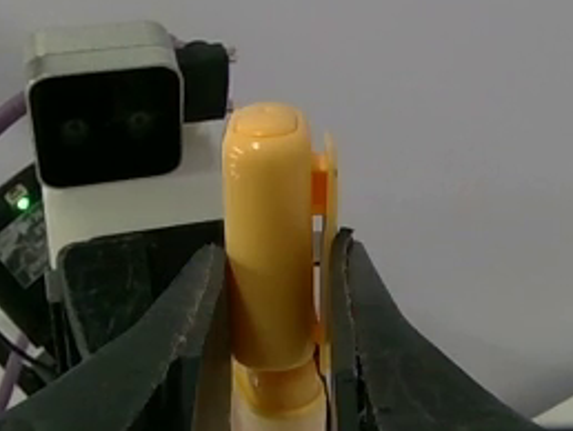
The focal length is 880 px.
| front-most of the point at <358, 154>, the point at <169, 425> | point at <169, 425> |
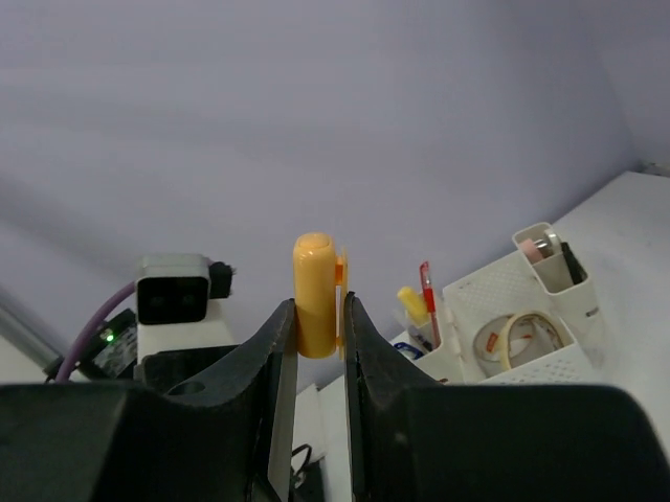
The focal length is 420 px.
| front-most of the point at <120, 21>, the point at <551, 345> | point at <551, 345> |
